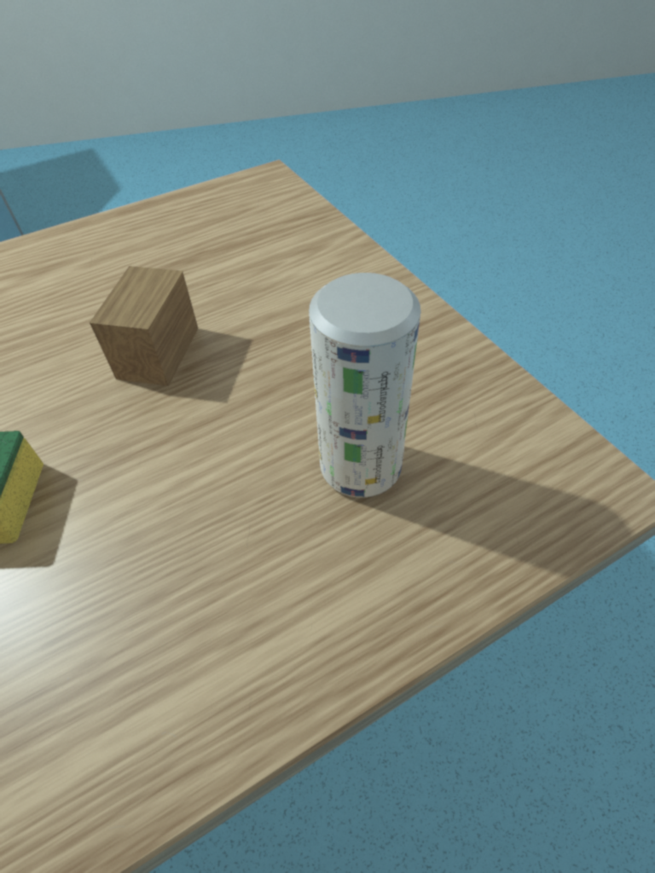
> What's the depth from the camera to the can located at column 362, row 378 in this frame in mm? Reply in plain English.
Close to 265 mm.
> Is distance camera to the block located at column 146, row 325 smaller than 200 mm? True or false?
false
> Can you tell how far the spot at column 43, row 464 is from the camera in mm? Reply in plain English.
Roughly 373 mm.
